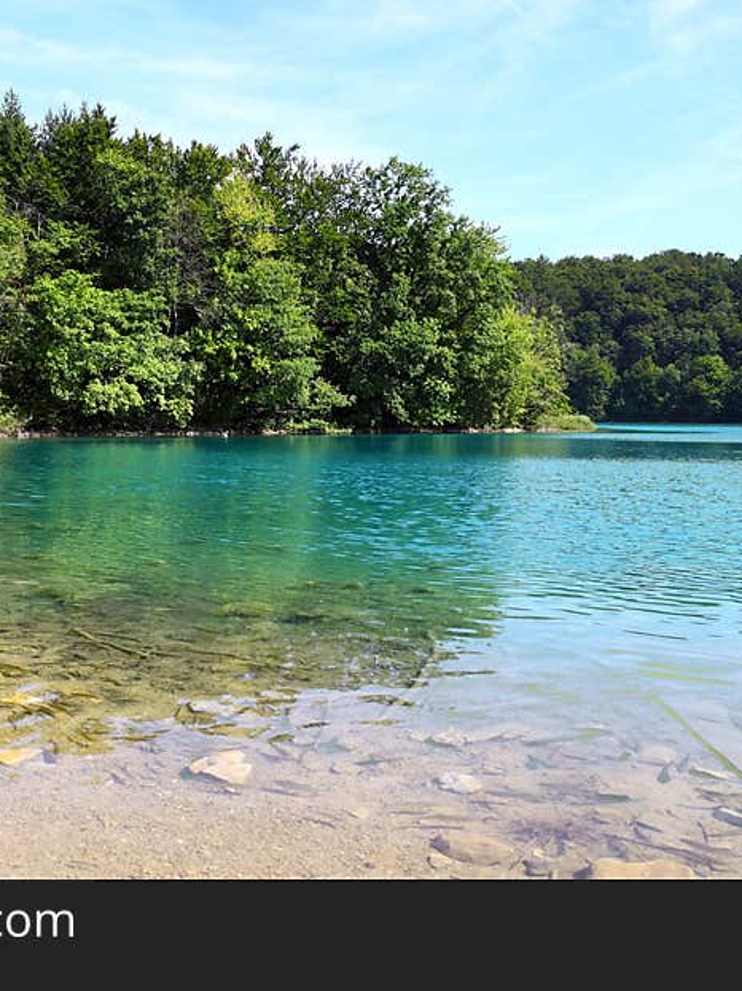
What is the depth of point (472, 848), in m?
3.994
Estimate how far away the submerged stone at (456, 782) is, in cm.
476.2
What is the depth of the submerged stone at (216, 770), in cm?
489.1
